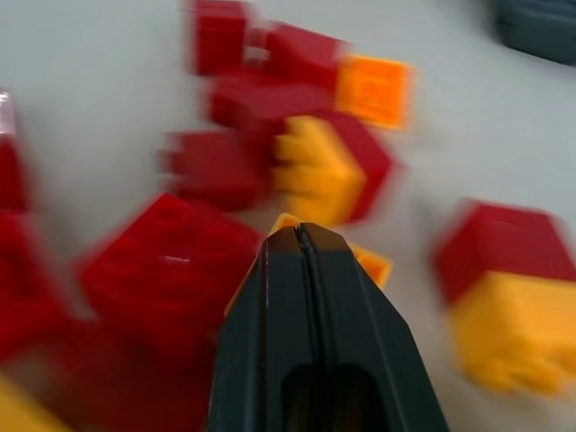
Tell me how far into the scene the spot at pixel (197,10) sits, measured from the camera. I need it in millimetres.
The spot at pixel (197,10) sits about 185 millimetres away.
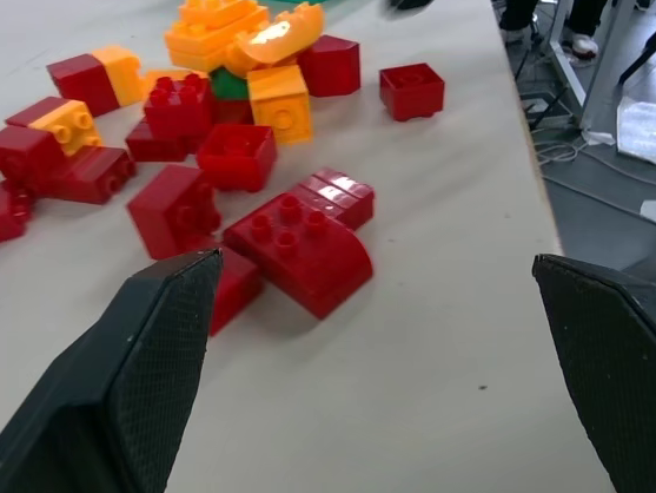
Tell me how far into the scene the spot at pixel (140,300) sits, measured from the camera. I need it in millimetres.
The spot at pixel (140,300) sits about 71 millimetres away.
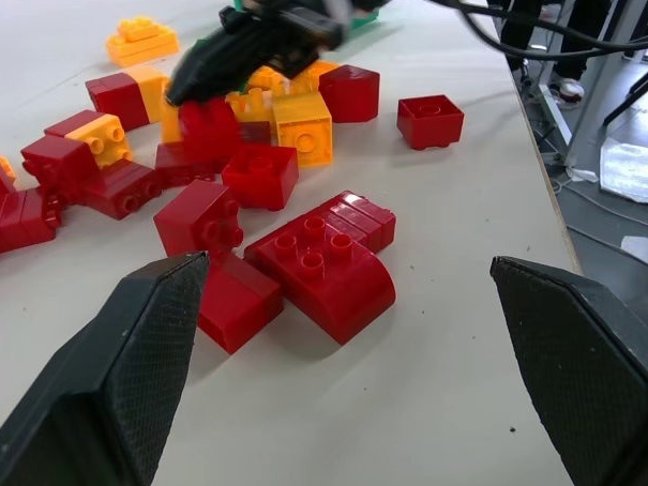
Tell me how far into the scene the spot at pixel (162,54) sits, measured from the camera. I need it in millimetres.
The spot at pixel (162,54) sits about 434 millimetres away.
